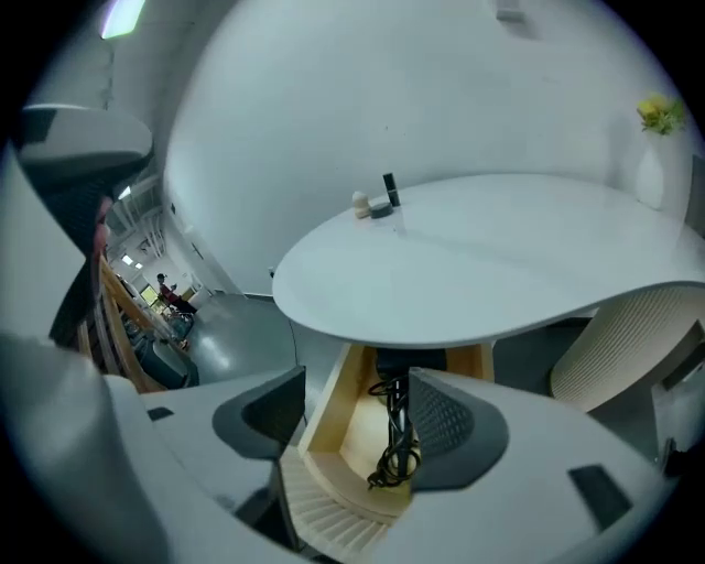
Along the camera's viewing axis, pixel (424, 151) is 44.3 centimetres out.
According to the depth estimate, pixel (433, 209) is 26.9 centimetres from the camera.
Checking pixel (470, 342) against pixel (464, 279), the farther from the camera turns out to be pixel (464, 279).
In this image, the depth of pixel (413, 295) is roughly 13.0 centimetres.
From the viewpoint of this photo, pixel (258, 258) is 135.4 centimetres away.
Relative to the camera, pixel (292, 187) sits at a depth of 74.2 centimetres.
